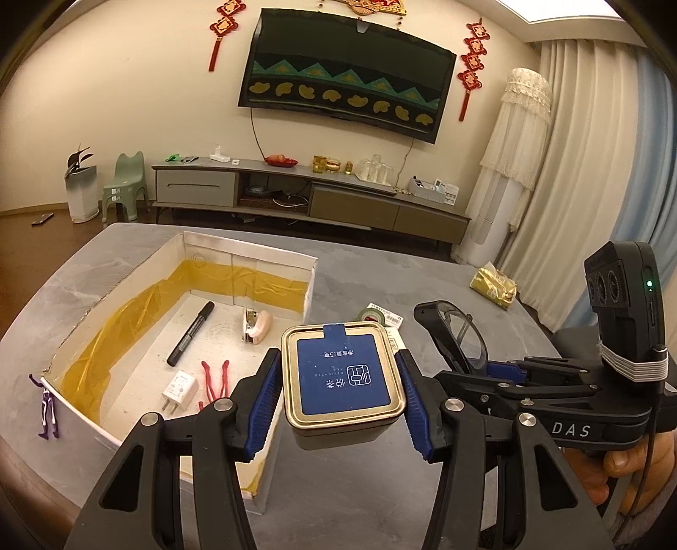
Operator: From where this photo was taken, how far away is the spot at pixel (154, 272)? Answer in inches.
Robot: The spot at pixel (154, 272) has a depth from the camera of 11.5 in.
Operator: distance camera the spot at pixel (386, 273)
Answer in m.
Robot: Seen from the camera, the spot at pixel (386, 273) lies at a depth of 0.623 m.
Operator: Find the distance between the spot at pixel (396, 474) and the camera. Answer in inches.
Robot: The spot at pixel (396, 474) appears at a camera distance of 9.4 in.
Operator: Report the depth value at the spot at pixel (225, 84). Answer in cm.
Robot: The spot at pixel (225, 84) appears at a camera distance of 128.4 cm.
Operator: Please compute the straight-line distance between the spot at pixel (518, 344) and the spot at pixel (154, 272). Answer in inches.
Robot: In the real scene, the spot at pixel (518, 344) and the spot at pixel (154, 272) are separated by 28.3 in, point to point.
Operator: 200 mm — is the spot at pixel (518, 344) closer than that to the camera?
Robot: Nope.
